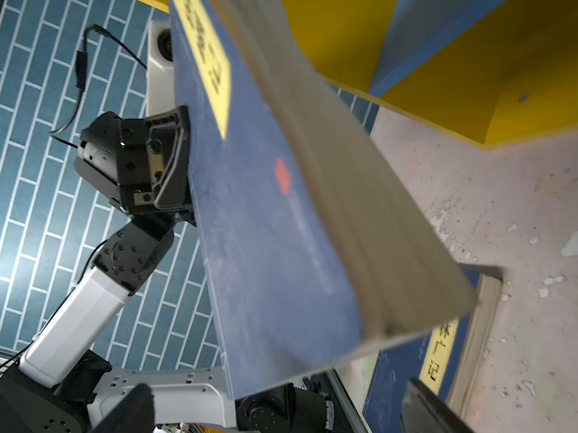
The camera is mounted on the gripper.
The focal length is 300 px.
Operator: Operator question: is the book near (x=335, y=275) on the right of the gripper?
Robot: Yep
